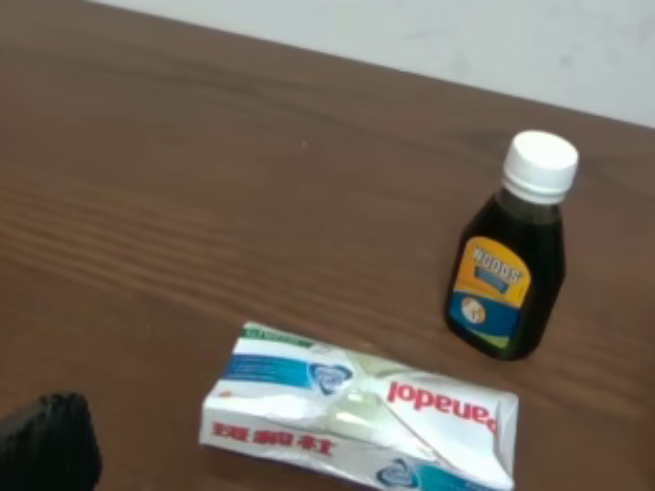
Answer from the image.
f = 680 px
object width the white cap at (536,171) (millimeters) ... 29
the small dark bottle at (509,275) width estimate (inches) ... 2
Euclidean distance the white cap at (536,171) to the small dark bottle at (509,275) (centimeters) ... 5
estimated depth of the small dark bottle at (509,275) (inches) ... 12
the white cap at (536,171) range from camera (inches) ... 11
